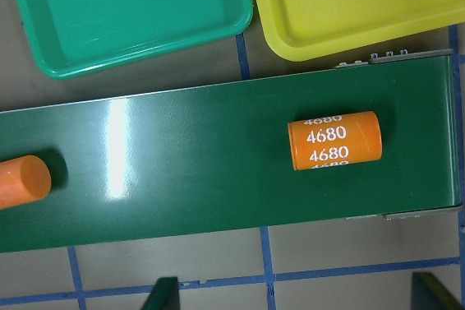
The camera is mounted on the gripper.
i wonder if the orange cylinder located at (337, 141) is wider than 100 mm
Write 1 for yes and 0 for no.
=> 0
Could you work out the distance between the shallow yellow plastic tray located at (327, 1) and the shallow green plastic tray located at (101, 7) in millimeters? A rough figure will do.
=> 256
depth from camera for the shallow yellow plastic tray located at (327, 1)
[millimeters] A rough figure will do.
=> 425
